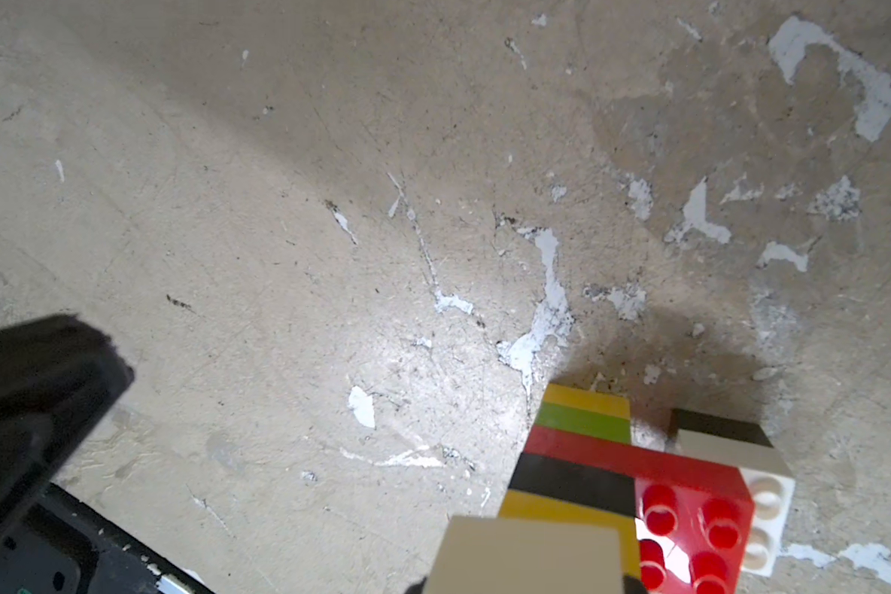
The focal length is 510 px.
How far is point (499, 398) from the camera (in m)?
0.203
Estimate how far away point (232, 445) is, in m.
0.232
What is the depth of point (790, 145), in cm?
16.7
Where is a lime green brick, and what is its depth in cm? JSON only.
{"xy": [607, 427], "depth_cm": 16.3}
